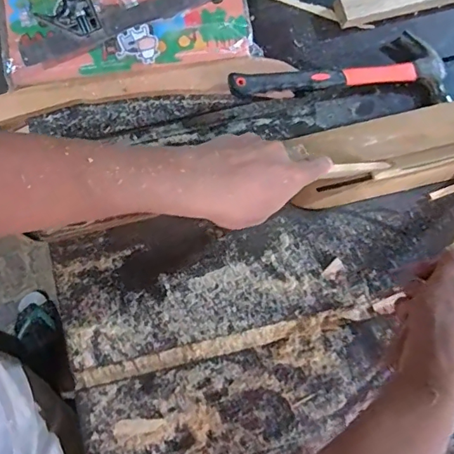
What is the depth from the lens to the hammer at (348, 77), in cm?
57.8
